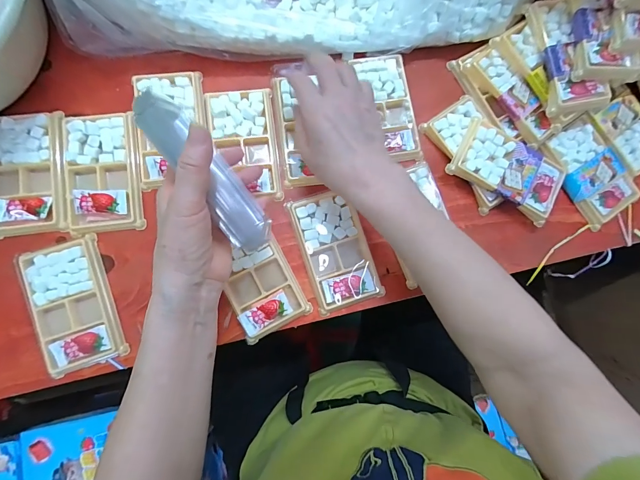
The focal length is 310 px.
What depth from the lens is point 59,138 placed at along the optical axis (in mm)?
351

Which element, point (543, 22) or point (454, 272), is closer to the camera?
point (454, 272)

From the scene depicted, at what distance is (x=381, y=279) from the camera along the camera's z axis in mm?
375

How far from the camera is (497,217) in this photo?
15.57 inches

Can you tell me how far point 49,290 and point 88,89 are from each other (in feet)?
0.777

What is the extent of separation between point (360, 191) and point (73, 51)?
37.4 centimetres

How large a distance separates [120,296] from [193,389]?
160 millimetres

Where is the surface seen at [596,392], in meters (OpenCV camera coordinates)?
(0.209, 0.116, 0.237)

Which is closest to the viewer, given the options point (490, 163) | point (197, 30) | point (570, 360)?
point (570, 360)

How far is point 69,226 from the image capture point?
345mm

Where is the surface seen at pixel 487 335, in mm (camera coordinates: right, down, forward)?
(143, 82, 265)

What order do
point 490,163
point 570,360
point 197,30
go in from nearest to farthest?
1. point 570,360
2. point 197,30
3. point 490,163

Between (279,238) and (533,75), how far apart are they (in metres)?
0.361

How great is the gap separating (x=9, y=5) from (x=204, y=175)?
0.251 m

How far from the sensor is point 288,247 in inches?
14.63

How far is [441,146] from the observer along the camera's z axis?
38.6 centimetres

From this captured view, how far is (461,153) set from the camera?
37.3 cm

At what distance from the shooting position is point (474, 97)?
397mm

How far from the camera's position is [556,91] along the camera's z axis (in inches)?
14.27

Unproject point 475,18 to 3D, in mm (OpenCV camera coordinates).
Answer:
(187, -266, 375)

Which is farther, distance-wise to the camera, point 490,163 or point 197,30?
point 490,163

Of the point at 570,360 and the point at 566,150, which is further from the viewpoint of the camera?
the point at 566,150

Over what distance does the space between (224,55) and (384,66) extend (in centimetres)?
19.8
